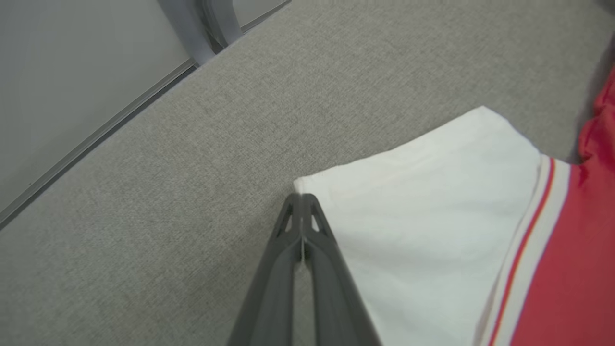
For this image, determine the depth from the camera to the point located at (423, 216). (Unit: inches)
5.1 inches
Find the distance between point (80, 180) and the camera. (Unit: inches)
5.3 inches
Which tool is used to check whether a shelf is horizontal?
A spirit level
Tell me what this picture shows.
White and red fabric with a striped band lies on a grey textured surface, with the dark fingers of a gripper in front of it and a grey panel at the upper left.
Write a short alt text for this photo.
A dark gripper points towards a piece of white and red fabric on a grey surface.
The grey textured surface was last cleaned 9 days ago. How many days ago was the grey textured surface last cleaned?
It was last cleaned 9 days ago.
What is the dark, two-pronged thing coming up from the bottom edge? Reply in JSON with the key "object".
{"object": "gripper"}
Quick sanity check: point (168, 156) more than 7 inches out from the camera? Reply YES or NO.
NO
